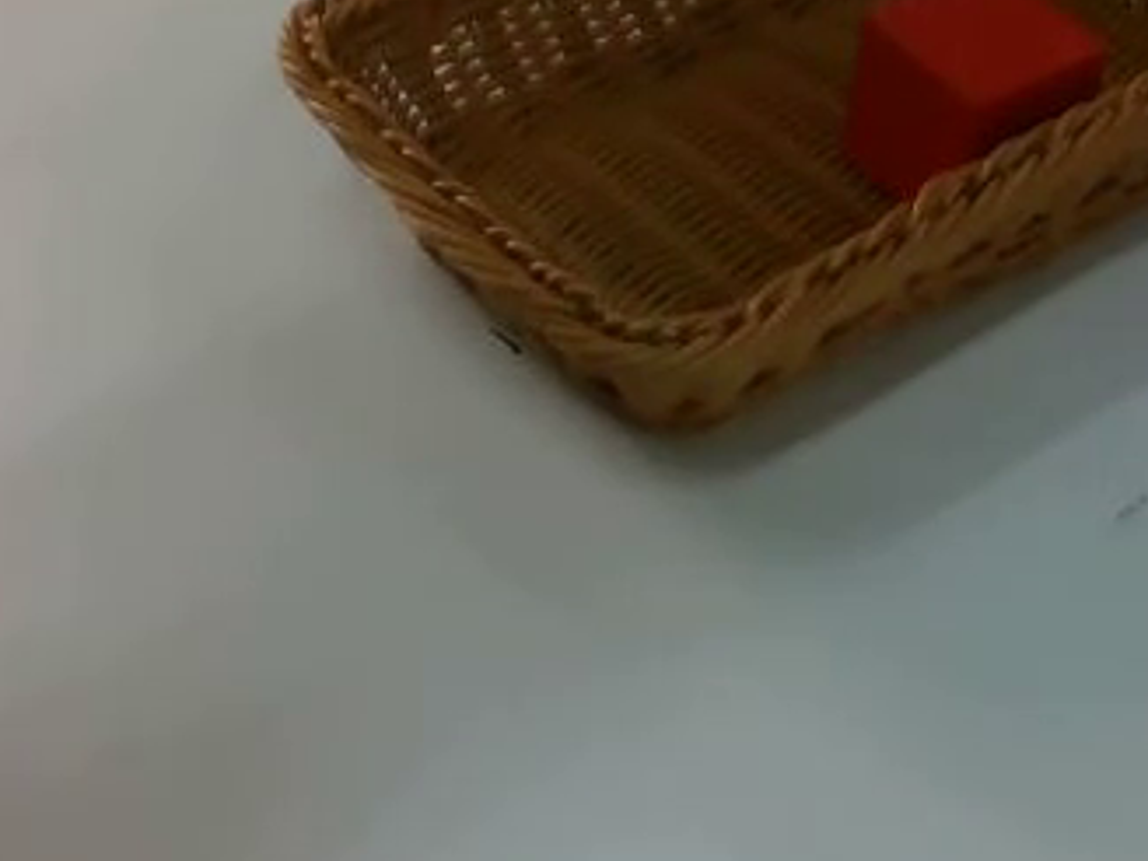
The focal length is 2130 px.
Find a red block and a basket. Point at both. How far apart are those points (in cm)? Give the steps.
Red block: pixel (971, 54), depth ≈ 57.9 cm
Basket: pixel (589, 89), depth ≈ 65.8 cm
Offset across the image ≈ 10.8 cm
Depth offset = 65.8 − 57.9 = 7.9 cm
Distance = √(offset across the image² + depth offset²) = √(10.8² + 7.9²) = 13.4 cm
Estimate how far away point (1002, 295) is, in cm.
61.5
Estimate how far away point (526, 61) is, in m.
0.645
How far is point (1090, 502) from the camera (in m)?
0.558
